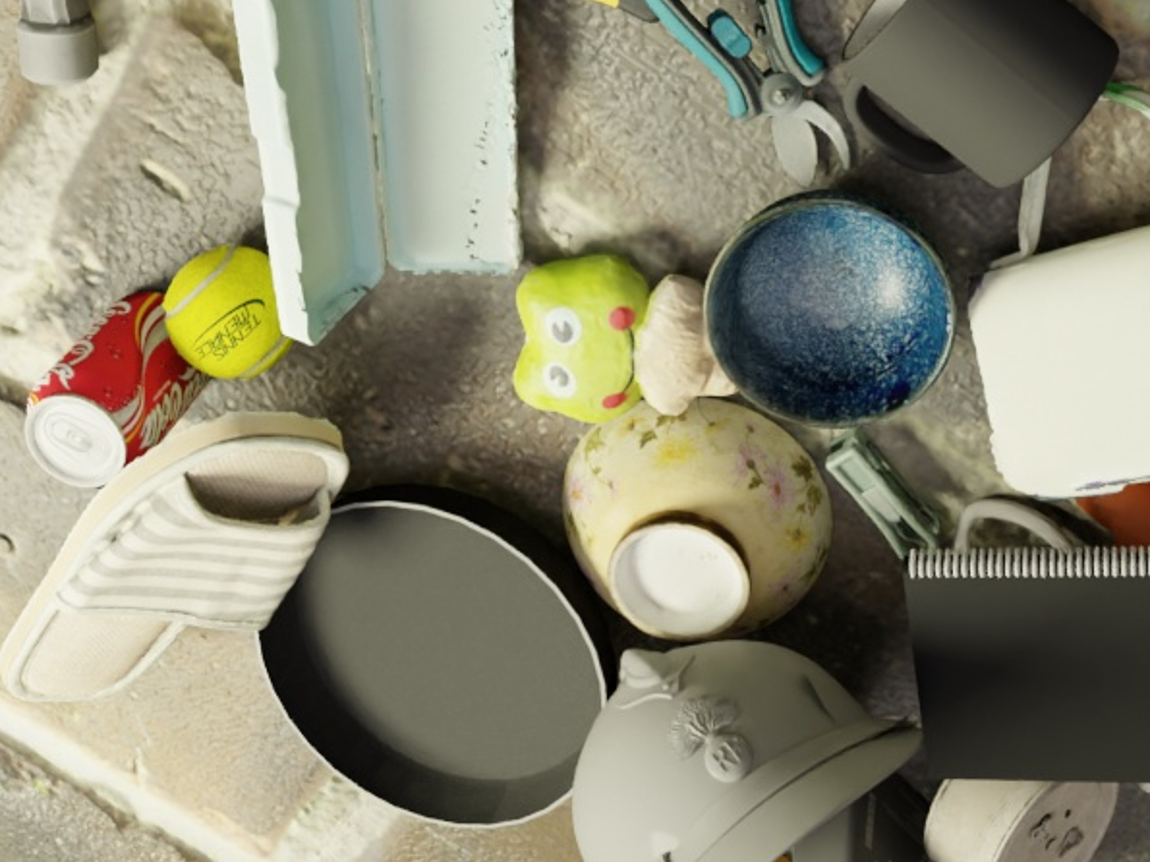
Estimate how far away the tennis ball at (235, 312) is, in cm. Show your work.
Edge pixels: (226, 245), (226, 379)
Physical size ≈ 6.6 cm
Size in pixels = 379 - 245 = 134 px
Focal length ≈ 1770 px
Distance = focal length · physical size / size in pixels = 1770 · 6.6 / 134 = 87.2 cm
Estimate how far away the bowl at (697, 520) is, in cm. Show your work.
Edge pixels: (565, 520), (832, 520)
Physical size ≈ 13.5 cm
Size in pixels = 832 - 565 = 267 px
Distance = focal length · physical size / size in pixels = 1770 · 13.5 / 267 = 89.5 cm
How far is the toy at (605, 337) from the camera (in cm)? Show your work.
Edge pixels: (511, 382), (730, 383)
Physical size ≈ 10.6 cm
Size in pixels = √((730 - 511)² + (383 - 382)²) = 219 px
Distance = focal length · physical size / size in pixels = 1770 · 10.6 / 219 = 85.7 cm
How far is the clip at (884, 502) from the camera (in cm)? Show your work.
Edge pixels: (839, 431), (936, 550)
Physical size ≈ 7.7 cm
Size in pixels = √((936 - 839)² + (550 - 431)²) = 154 px
Distance = focal length · physical size / size in pixels = 1770 · 7.7 / 154 = 88.5 cm
